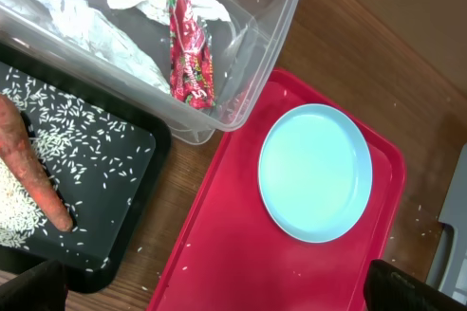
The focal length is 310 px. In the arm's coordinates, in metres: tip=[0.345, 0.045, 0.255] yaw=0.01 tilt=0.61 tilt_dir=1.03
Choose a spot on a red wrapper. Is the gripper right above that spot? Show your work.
Red wrapper: pixel (191, 80)
Going straight down, the gripper lands at: (136, 209)
Error right in the image ~ 0.058 m
Error up in the image ~ 0.149 m
Image right, in the arm's axes = (cos(yaw), sin(yaw)) = (cos(0.01), sin(0.01)) = (1.000, 0.010)
Image up, in the arm's axes = (-sin(yaw), cos(yaw)) = (-0.010, 1.000)
Move = error right * image right + error up * image up = 0.058 * (1.000, 0.010) + 0.149 * (-0.010, 1.000) = (0.057, 0.150) m
Goal = tip + move = (0.345, 0.045) + (0.057, 0.150) = (0.402, 0.195) m
Distance to move = sqrt(0.057**2 + 0.150**2) = 0.160 m
Lined up (within 0.02 m)? 0.160 >= 0.02, so no
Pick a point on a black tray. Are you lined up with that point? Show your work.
Black tray: pixel (110, 216)
Going straight down, the gripper lands at: (136, 209)
Error right in the image ~ -0.026 m
Error up in the image ~ -0.008 m
Image right, in the arm's axes = (cos(yaw), sin(yaw)) = (cos(0.01), sin(0.01)) = (1.000, 0.010)
Image up, in the arm's axes = (-sin(yaw), cos(yaw)) = (-0.010, 1.000)
Move = error right * image right + error up * image up = -0.026 * (1.000, 0.010) + (-0.008) * (-0.010, 1.000) = (-0.026, -0.008) m
Goal = tip + move = (0.345, 0.045) + (-0.026, -0.008) = (0.319, 0.037) m
Distance to move = sqrt((-0.026)**2 + (-0.008)**2) = 0.027 m
Lined up (within 0.02 m)? 0.027 >= 0.02, so no
